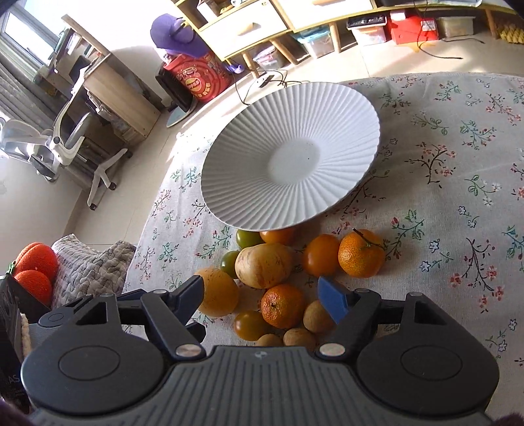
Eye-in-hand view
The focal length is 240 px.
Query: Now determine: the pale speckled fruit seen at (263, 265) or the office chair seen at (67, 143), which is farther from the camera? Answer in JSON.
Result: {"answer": "office chair"}
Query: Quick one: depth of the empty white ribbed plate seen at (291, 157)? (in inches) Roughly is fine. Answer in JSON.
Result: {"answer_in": 11}
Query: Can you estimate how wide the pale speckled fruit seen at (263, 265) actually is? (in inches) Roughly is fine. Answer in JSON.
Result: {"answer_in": 2}
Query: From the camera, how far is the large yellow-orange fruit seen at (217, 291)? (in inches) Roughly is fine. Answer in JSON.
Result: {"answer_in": 8}
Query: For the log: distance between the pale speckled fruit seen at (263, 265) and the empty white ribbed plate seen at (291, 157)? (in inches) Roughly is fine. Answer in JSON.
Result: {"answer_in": 6}
